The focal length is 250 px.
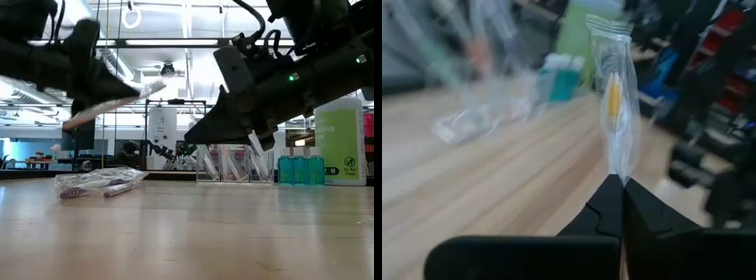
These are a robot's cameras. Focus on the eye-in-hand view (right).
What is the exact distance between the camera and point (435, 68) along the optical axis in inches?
11.86

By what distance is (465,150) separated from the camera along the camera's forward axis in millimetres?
319

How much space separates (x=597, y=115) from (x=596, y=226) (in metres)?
0.481

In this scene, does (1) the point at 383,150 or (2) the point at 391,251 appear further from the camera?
(1) the point at 383,150

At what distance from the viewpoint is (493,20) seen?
0.322 metres

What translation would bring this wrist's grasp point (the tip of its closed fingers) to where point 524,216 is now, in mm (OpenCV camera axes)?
(-66, 59, 156)

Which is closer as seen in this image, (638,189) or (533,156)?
(638,189)

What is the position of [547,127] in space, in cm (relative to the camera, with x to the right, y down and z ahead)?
(-3.5, -2.1, 42.7)

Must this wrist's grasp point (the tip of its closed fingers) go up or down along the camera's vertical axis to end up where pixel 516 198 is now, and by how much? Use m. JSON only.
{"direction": "down", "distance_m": 0.044}

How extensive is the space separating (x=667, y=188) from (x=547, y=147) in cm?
20.1

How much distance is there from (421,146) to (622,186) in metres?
0.282

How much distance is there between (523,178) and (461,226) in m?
0.091

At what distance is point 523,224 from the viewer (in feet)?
0.839

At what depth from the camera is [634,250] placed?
77mm

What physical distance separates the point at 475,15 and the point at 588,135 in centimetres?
24.6

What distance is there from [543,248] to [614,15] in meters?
0.556

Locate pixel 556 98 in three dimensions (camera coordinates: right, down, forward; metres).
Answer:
(-0.025, -0.084, 0.518)

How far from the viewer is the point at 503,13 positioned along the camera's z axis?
0.332m

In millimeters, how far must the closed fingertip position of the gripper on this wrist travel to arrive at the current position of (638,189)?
22

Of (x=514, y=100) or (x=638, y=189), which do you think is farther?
(x=514, y=100)

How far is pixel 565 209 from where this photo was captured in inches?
11.36

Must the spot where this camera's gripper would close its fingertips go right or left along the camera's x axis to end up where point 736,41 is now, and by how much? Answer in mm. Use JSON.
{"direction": "right", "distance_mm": 313}

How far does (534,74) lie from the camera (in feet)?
1.340

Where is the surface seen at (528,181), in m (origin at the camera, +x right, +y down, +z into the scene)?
(-0.048, 0.050, 0.308)

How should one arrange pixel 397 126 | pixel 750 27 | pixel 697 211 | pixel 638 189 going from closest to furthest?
pixel 638 189 → pixel 397 126 → pixel 697 211 → pixel 750 27

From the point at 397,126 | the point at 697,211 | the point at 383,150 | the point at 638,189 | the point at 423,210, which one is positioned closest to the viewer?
the point at 638,189

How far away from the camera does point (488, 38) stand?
0.326 m
